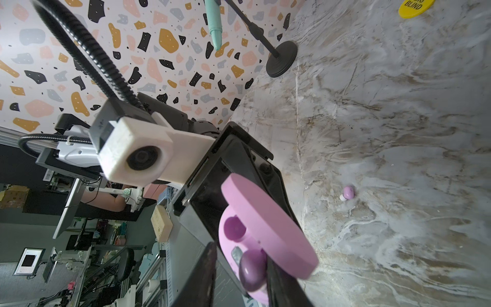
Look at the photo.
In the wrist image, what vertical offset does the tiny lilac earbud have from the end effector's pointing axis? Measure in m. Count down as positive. 0.010
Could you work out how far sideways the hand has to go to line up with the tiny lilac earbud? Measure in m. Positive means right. 0.007
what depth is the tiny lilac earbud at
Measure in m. 0.095
